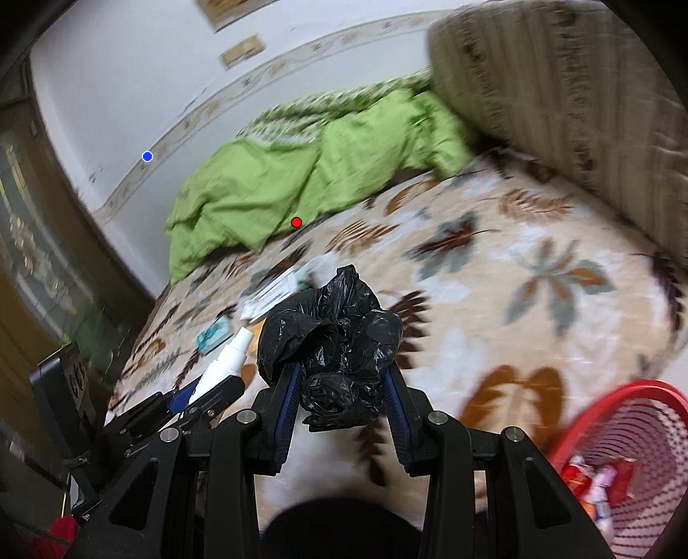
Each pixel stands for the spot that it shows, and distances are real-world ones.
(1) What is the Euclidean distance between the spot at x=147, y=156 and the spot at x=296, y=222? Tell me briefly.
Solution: They're about 844 millimetres apart.
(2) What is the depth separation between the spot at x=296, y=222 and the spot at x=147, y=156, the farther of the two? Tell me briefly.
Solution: 108 millimetres, approximately.
